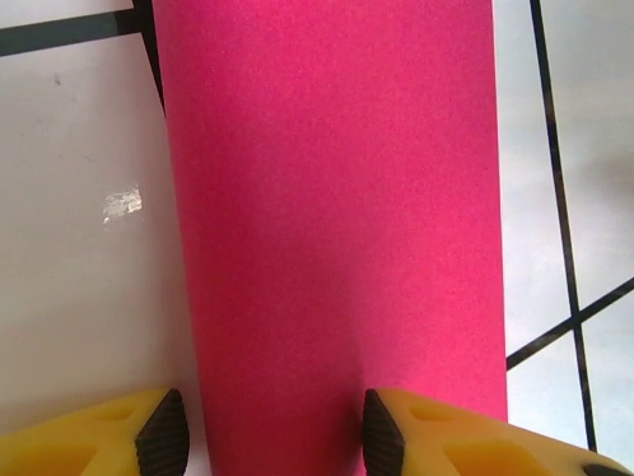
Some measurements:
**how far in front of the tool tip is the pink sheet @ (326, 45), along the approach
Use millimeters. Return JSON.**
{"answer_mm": 24}

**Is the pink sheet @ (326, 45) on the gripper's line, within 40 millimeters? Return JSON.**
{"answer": false}

